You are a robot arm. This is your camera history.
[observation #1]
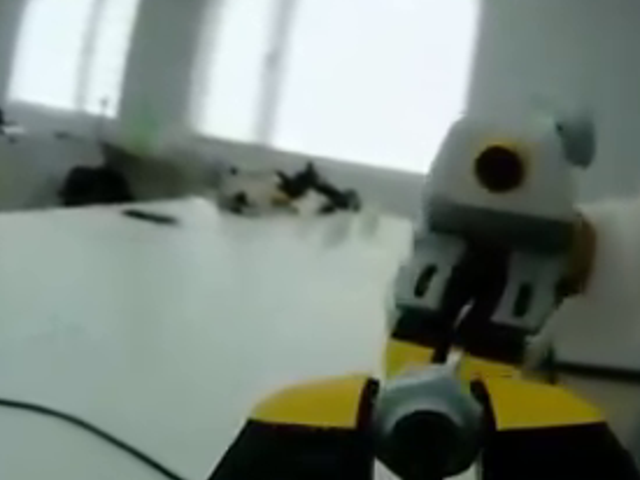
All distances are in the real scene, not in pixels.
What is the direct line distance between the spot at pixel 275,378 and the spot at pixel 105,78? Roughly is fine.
3.1 metres.
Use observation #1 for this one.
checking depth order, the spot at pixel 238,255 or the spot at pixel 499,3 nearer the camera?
The spot at pixel 238,255.
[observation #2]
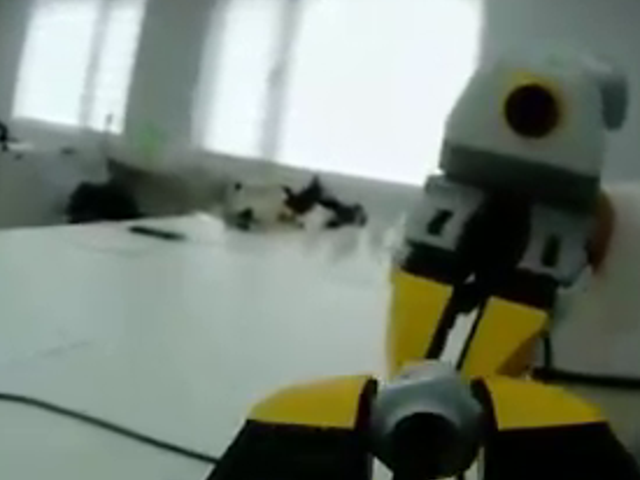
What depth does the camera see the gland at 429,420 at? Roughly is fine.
0.1 metres.
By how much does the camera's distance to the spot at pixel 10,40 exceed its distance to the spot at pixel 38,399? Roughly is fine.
3.1 metres.
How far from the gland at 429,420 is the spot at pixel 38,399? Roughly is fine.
0.5 metres.
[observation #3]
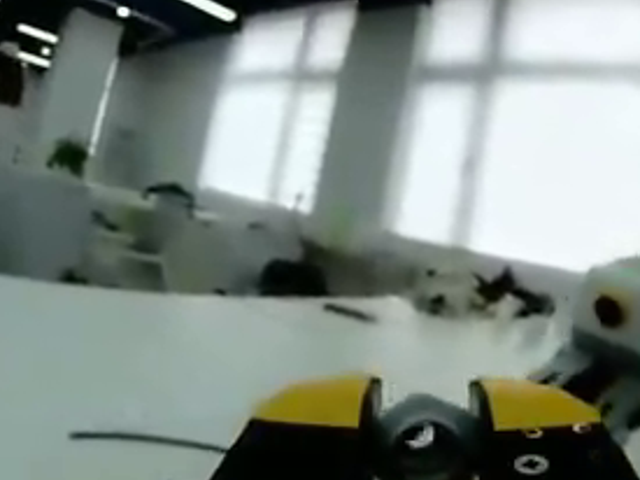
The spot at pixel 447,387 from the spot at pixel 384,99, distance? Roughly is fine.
2.5 metres.
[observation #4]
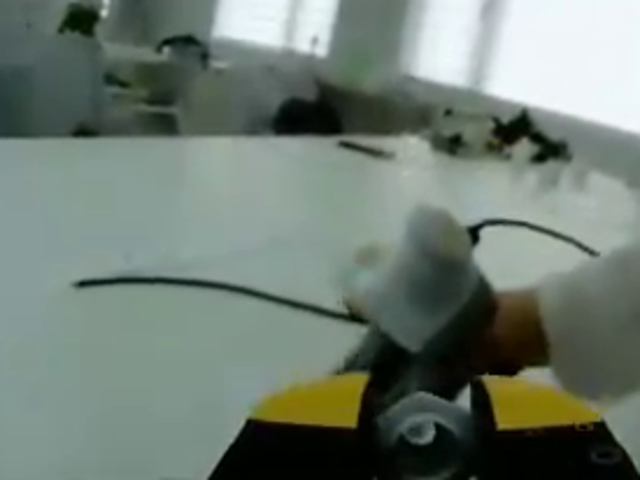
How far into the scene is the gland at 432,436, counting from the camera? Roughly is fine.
0.1 metres.
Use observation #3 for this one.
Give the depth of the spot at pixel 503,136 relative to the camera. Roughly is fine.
2.6 metres.
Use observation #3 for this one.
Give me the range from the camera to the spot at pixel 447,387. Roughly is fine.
0.9 metres.
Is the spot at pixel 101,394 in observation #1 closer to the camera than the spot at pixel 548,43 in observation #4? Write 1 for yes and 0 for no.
1
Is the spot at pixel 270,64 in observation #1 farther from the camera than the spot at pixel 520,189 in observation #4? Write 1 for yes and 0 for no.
1
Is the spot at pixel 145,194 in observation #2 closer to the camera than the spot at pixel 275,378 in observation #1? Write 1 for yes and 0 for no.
0
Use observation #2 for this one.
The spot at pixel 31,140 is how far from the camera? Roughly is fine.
3.5 metres.
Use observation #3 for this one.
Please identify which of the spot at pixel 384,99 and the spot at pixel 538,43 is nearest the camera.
The spot at pixel 538,43.
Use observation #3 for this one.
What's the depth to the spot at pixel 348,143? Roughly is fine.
3.3 metres.
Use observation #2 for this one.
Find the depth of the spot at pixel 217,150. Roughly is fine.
2.9 metres.
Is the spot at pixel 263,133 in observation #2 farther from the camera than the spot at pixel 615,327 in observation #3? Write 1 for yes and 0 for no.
1
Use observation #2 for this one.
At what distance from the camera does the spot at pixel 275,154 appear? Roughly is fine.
2.7 metres.
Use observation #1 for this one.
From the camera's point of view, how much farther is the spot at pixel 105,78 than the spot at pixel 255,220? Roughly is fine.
1.5 metres.
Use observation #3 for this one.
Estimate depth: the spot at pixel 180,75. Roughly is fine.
4.9 metres.
